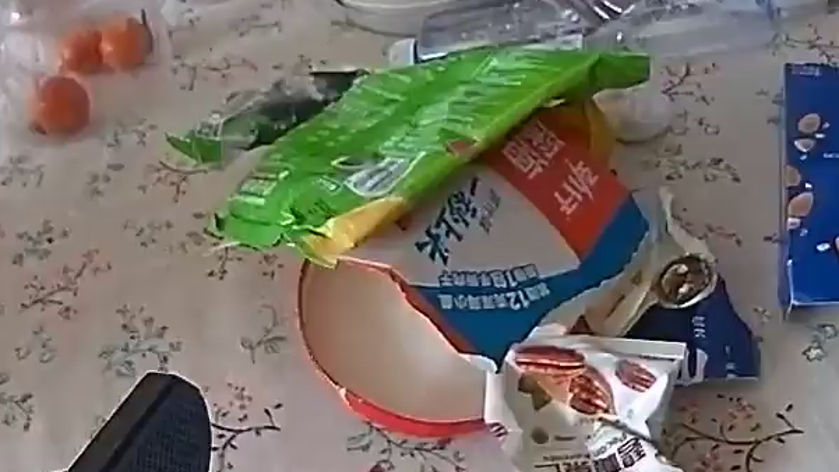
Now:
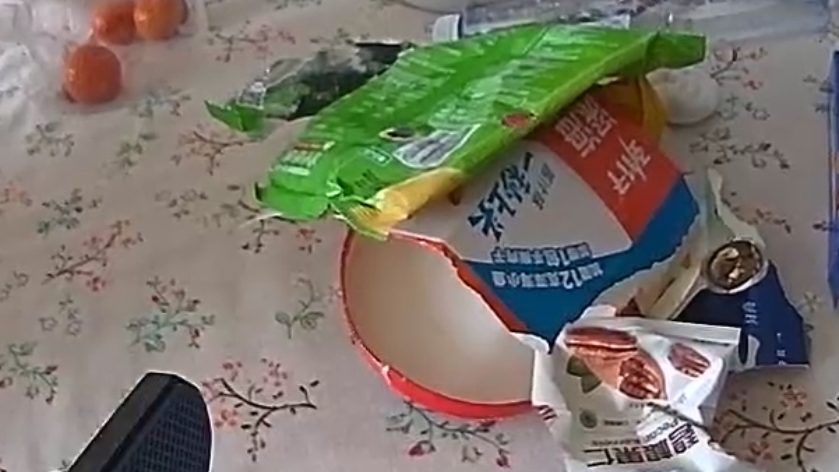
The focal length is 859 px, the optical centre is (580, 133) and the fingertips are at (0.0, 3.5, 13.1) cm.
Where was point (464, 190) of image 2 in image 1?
[411, 217]
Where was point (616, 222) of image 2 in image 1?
[563, 243]
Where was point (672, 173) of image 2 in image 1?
[620, 192]
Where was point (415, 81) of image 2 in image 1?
[368, 109]
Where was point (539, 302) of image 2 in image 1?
[487, 323]
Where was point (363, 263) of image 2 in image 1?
[318, 289]
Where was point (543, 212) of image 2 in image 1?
[490, 236]
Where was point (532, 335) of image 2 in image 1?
[480, 356]
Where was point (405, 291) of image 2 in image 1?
[359, 315]
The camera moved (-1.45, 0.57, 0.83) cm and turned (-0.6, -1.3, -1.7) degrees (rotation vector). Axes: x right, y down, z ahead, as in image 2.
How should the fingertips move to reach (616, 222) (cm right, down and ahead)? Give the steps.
Same point in image 1: (563, 243)
Lens distortion: small
Without the rotation = (563, 243) rotated by (0.6, 1.3, 1.7) degrees = (579, 234)
Shift in x = 579 - 616 = -37 px
Pixels from centre = 579 - 580 = -1 px
Depth = (focal length * move right - pixels from centre * move ahead) / shift = (859 * (-1.45) - (-1) * 0.83) / (-37) = (-1245.55 - (-0.83)) / (-37) = -1244.72 / (-37) = 33.6 cm
Right of the camera = (x - centre x) * depth / focal length = (616 - 580) * 33.6 / 859 = 1.4 cm
Down from the camera = (y - centre y) * depth / focal length = (222 - 133) * 33.6 / 859 = 3.5 cm
Offset = (right, down, depth) - fingertips = (1.4, 3.5, 33.6) - (0.0, 3.5, 13.1) = (1.4, 0.0, 20.5) cm
Between the fingers? no
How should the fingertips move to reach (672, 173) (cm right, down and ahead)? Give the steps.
Same point in image 1: (620, 192)
Lens distortion: small
Without the rotation = (620, 192) rotated by (0.6, 1.3, 1.7) degrees = (638, 184)
Shift in x = 638 - 672 = -34 px
Pixels from centre = 638 - 580 = 58 px
Depth = (focal length * move right - pixels from centre * move ahead) / shift = (859 * (-1.45) - 58 * 0.83) / (-34) = (-1245.55 - 48.14) / (-34) = -1293.69 / (-34) = 38.0 cm
Right of the camera = (x - centre x) * depth / focal length = (672 - 580) * 38.0 / 859 = 4.1 cm
Down from the camera = (y - centre y) * depth / focal length = (173 - 133) * 38.0 / 859 = 1.8 cm
Offset = (right, down, depth) - fingertips = (4.1, 1.8, 38.0) - (0.0, 3.5, 13.1) = (4.1, -1.7, 24.9) cm
Between the fingers? no
